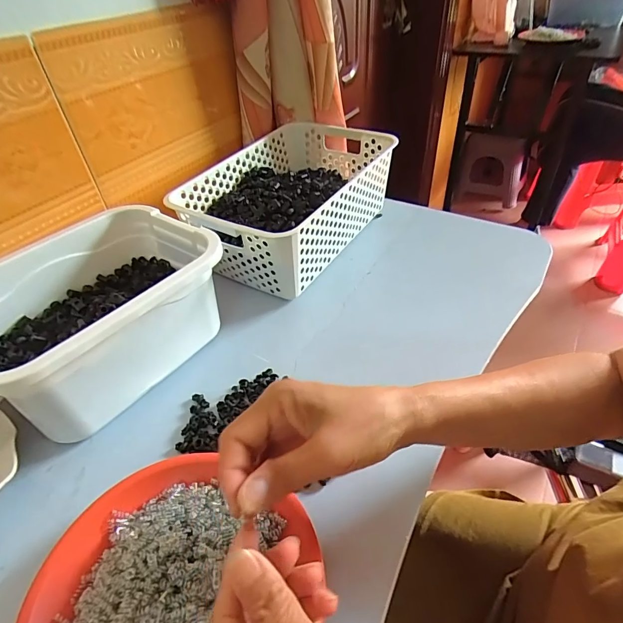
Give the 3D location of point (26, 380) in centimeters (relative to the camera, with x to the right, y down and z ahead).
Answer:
(-21.1, 5.1, 29.6)

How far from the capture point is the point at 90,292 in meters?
0.46

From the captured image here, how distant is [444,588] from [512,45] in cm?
147.3

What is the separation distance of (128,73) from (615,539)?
66.1 cm

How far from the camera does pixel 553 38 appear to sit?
1.19 metres

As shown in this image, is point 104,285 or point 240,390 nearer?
point 240,390

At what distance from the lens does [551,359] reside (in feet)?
1.09

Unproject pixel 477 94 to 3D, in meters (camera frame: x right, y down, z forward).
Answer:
(0.549, -0.719, 1.324)

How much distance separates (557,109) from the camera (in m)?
1.28

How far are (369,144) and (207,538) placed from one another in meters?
0.55

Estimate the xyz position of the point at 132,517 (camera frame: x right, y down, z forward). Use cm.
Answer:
(-13.9, 16.0, 31.1)

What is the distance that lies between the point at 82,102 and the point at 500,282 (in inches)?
22.33

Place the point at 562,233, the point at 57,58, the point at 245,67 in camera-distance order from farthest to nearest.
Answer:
the point at 562,233, the point at 245,67, the point at 57,58

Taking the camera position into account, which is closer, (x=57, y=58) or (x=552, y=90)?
(x=57, y=58)

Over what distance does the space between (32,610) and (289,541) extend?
7.49 inches

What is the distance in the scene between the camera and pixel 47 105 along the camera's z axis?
1.361ft

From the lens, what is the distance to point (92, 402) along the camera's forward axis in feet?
1.20

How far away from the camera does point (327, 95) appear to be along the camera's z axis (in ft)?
2.00

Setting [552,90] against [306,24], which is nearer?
[306,24]

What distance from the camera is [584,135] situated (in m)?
1.25

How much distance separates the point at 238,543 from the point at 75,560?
161mm

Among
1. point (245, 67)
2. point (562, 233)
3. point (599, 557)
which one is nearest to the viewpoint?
point (599, 557)

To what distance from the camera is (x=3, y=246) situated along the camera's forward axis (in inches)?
16.51
